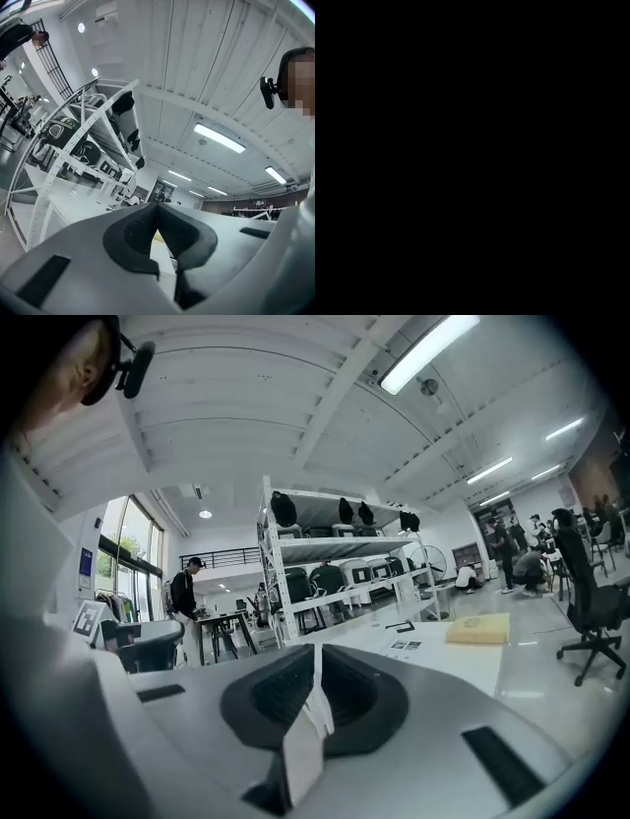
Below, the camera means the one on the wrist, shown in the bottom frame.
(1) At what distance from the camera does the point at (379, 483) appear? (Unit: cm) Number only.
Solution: 266.5
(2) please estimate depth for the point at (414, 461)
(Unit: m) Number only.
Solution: 2.022
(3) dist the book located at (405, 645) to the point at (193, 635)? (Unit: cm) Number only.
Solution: 231.2
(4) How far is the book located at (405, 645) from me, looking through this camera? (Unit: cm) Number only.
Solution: 51.3
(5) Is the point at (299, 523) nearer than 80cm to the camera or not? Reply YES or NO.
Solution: NO
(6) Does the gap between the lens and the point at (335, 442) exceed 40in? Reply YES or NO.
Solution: YES
